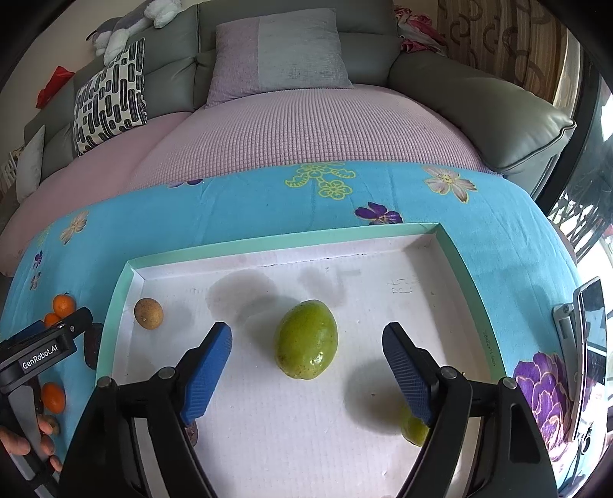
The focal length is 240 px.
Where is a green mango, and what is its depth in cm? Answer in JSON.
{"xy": [307, 339], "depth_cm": 12.5}
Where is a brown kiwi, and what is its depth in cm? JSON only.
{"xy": [148, 313], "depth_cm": 15.6}
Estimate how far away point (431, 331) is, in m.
0.153
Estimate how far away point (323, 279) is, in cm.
18.6
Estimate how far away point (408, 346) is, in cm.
8.4
